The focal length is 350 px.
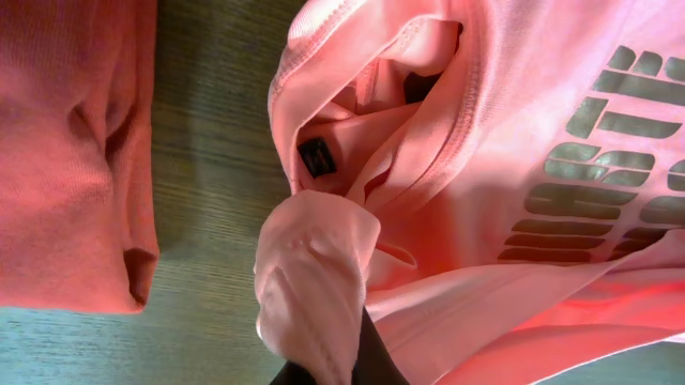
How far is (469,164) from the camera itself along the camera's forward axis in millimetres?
159

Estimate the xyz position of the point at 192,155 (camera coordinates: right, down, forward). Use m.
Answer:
(-0.064, -0.016, 0.148)

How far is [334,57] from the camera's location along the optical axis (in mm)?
113

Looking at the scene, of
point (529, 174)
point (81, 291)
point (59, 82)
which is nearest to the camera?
point (59, 82)

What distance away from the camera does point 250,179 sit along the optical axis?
6.17 inches

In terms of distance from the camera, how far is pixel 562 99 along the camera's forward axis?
0.481ft

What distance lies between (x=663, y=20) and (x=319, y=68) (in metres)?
0.14

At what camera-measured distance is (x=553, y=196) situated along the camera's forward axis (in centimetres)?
18.3

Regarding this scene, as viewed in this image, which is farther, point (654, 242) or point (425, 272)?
point (654, 242)

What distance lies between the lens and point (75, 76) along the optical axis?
0.321ft

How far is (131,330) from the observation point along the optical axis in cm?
19.4

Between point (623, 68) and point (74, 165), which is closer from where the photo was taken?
point (74, 165)

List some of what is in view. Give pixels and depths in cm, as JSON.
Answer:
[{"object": "shirt", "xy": [63, 150], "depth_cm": 10.4}]

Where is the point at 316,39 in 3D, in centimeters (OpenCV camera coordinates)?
(-0.8, -4.9, 10.9)

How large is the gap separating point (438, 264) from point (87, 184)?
161 mm

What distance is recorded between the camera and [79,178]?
0.369 ft

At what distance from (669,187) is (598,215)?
39 mm

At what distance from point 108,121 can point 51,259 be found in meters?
0.05
